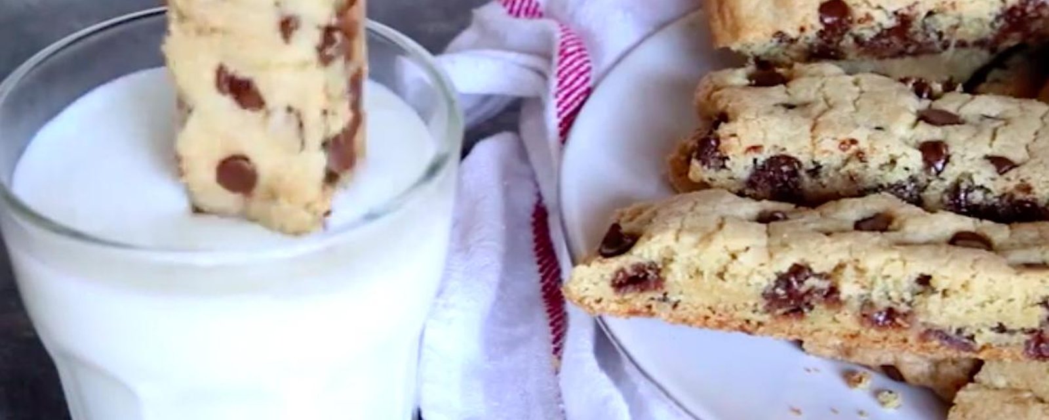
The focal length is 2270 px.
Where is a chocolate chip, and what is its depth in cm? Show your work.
Pixel: (798, 292)
Edge pixels: (763, 297), (833, 285)
Span in the image = sqrt((833 - 763)**2 + (297 - 285)**2) = 71 px
Actual span ~ 1.3 cm
Distance = focal length * actual span / span in the image = 2270 * 1.3 / 71 = 41.6 cm
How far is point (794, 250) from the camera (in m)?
0.409
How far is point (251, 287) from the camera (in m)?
0.377
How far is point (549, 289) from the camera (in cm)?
46.6
